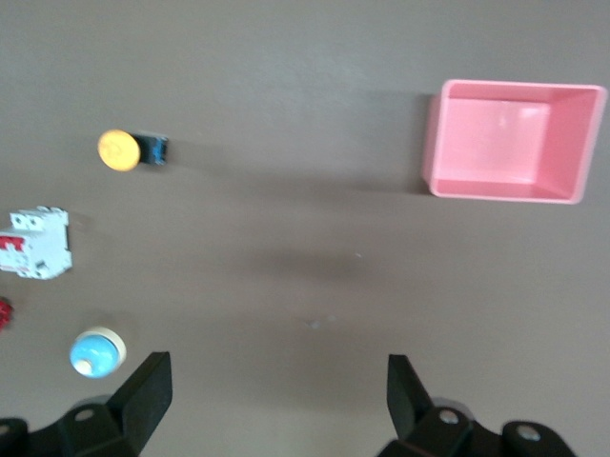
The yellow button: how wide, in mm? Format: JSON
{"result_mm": 40}
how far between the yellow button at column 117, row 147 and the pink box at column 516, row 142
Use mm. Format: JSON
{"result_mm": 422}
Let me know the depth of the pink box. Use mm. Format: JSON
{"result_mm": 412}
